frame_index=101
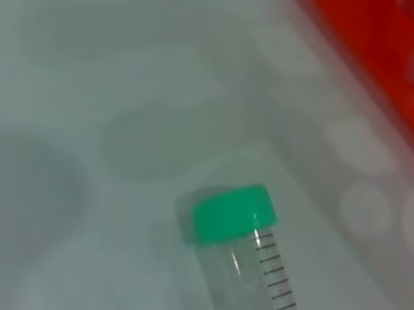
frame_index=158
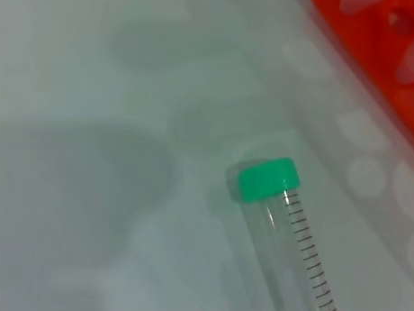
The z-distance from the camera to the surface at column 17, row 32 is 18.8 cm.
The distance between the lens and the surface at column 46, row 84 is 18.5 cm.
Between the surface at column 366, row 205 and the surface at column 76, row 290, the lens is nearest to the surface at column 76, row 290.
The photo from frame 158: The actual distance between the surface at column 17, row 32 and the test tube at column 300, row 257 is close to 12.4 cm.
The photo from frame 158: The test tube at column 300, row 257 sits 19.1 cm from the camera.
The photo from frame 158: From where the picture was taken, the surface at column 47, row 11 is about 19.3 cm away.
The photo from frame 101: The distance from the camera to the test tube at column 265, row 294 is 20.2 cm.
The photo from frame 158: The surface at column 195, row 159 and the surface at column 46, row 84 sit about 5.6 cm from each other.
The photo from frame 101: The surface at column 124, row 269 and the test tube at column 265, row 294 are 3.7 cm apart.
